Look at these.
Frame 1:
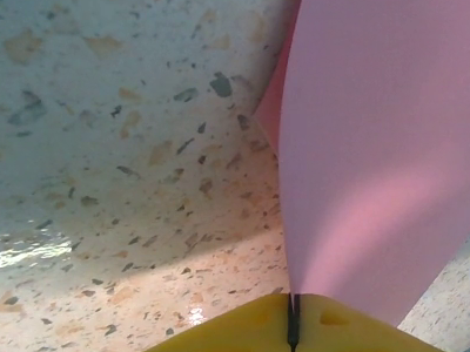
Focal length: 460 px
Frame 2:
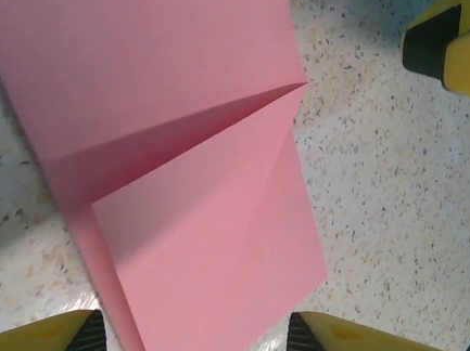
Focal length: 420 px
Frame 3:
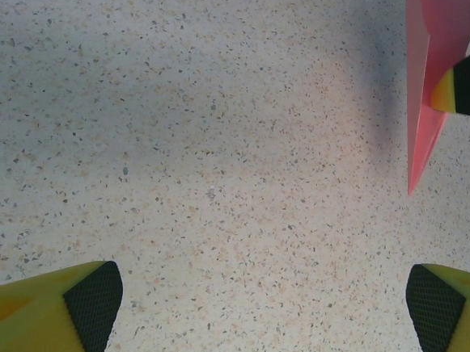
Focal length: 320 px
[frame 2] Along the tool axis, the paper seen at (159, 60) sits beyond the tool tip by 7.3 centimeters.
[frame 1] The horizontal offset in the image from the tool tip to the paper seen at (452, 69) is 3.5 centimeters right.
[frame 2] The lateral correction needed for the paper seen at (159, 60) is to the left.
